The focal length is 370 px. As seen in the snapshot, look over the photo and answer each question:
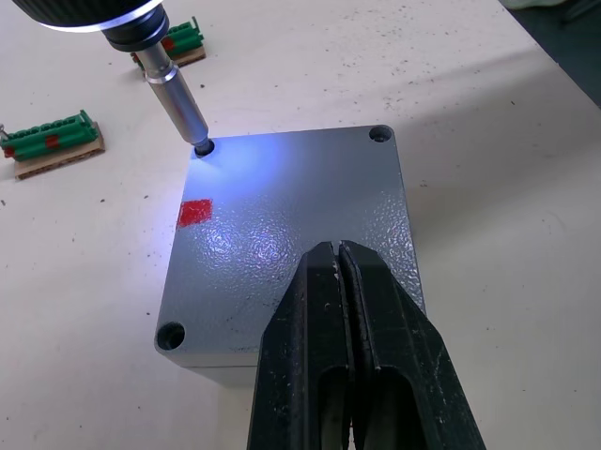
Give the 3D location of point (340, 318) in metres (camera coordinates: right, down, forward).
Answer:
(0.007, 0.017, 0.067)

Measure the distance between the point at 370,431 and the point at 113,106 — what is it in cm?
25.1

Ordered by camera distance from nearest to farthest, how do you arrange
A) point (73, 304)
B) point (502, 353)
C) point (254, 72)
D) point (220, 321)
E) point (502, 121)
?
1. point (220, 321)
2. point (502, 353)
3. point (73, 304)
4. point (502, 121)
5. point (254, 72)

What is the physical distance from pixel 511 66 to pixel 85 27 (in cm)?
23.7

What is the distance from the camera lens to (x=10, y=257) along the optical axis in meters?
0.189

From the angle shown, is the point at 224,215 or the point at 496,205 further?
the point at 496,205

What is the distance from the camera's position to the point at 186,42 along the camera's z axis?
0.817 ft

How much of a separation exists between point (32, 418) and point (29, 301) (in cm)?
5.5

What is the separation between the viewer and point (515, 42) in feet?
0.779

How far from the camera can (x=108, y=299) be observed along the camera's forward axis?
17.2cm

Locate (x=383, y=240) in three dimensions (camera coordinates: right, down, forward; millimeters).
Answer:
(23, 5, 106)

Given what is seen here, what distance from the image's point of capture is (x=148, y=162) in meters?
0.213

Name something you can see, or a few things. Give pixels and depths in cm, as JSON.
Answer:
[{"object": "lid", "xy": [290, 234], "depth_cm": 11.1}]

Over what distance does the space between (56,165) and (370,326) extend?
0.226m

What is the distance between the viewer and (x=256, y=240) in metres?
0.112

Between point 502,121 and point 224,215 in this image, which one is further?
point 502,121

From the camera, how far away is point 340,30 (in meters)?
0.261

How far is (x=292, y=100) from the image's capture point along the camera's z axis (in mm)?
227
